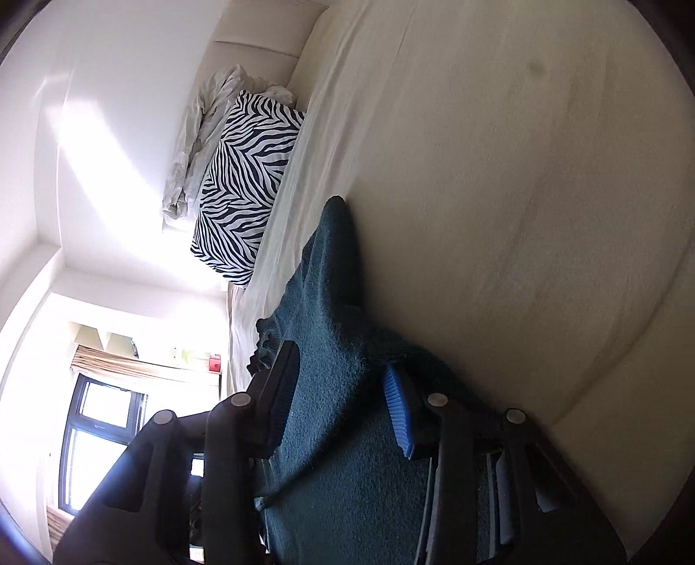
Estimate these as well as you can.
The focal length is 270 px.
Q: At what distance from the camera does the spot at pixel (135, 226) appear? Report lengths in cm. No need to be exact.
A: 175 centimetres
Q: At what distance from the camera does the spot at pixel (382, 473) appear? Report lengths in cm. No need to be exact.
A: 12 centimetres
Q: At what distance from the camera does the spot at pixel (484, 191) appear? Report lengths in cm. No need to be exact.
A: 10 centimetres
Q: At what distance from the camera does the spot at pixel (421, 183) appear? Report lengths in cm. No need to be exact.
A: 14 centimetres
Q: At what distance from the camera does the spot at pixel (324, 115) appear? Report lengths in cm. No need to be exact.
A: 33 centimetres
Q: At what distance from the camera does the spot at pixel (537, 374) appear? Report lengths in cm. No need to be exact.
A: 6 centimetres
